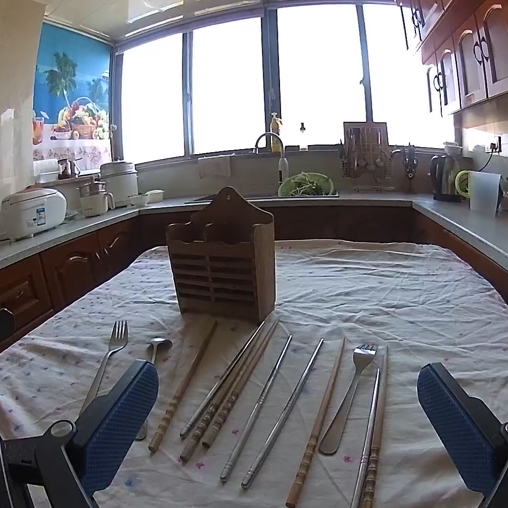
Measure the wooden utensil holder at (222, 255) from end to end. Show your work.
Real size ~ 18.7 cm
Endpoints: (219, 193), (222, 315)
Size in pixels = sqrt((222 - 219)**2 + (315 - 193)**2) = 122 px
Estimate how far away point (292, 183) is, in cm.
171.1
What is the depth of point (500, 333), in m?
0.35
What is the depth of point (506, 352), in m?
0.31
